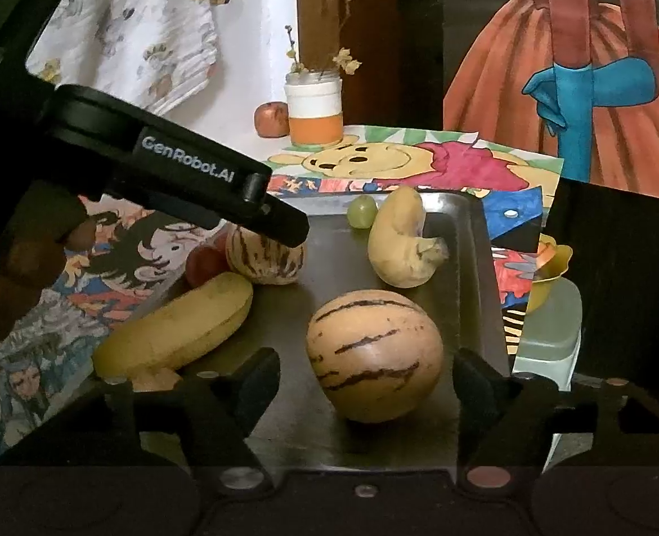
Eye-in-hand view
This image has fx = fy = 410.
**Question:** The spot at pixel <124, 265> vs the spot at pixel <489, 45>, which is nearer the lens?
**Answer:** spot at pixel <124, 265>

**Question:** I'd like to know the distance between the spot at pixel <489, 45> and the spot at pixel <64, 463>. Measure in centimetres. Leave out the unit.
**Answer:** 81.5

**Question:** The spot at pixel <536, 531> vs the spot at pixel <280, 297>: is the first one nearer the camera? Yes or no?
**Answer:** Yes.

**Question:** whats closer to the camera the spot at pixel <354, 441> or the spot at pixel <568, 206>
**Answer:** spot at pixel <354, 441>

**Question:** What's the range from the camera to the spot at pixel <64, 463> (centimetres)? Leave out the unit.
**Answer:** 5.4

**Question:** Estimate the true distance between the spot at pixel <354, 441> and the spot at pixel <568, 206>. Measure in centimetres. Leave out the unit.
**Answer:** 73.7

